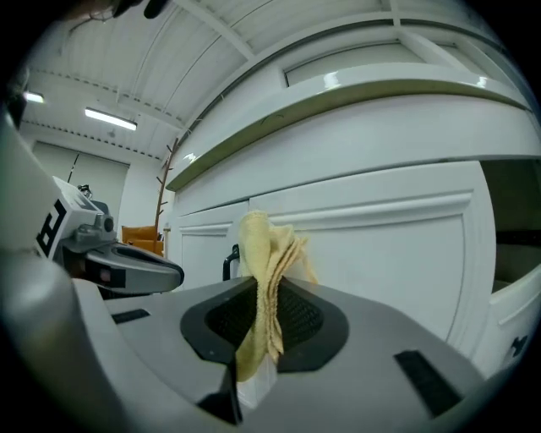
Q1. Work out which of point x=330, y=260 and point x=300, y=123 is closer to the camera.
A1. point x=330, y=260

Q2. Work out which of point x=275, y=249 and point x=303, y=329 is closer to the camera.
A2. point x=303, y=329

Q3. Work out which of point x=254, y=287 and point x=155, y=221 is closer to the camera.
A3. point x=254, y=287

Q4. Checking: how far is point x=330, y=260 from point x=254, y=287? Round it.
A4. 8 cm

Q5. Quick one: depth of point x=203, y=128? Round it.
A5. 176 cm

